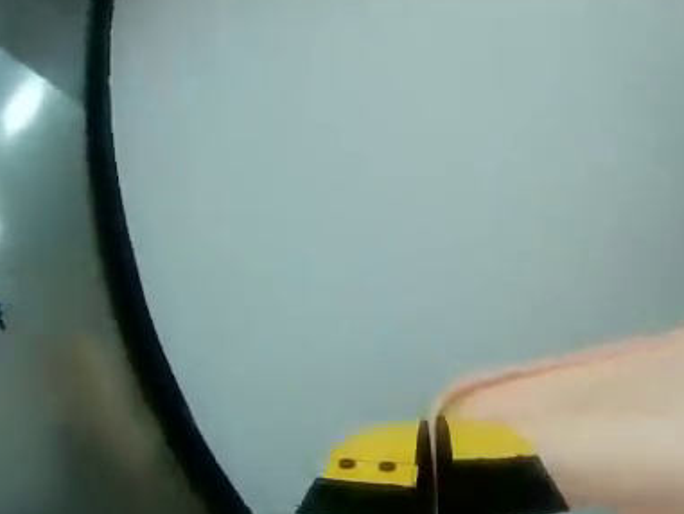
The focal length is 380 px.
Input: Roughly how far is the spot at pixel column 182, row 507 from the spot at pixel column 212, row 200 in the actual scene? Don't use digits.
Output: Twenty-two inches
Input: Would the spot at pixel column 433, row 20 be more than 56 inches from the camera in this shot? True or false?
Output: False
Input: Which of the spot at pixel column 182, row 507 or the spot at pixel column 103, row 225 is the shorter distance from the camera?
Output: The spot at pixel column 182, row 507
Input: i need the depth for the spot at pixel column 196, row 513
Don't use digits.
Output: Twenty-two inches
